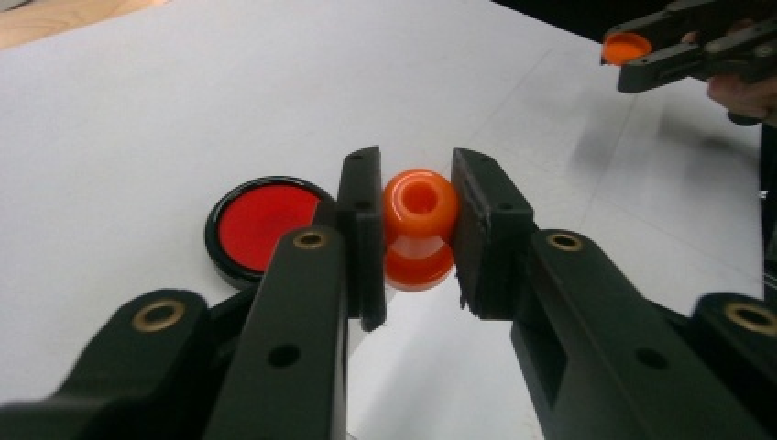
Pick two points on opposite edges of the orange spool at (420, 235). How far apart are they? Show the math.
Actual span ~ 3.2 cm
Opposite edges: (420, 169), (420, 288)
Span in pixels = 288 - 169 = 119 px
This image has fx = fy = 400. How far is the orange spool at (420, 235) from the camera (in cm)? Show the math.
Distance from the camera = focal length * actual span / span in pixels = 400 * 3.2 / 119 = 10.8 cm
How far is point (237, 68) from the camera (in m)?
0.299
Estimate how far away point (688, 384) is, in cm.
4.8
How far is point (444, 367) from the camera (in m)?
0.178
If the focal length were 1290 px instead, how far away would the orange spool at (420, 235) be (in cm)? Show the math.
Distance from the camera = focal length * actual span / span in pixels = 1290 * 3.2 / 119 = 34.7 cm
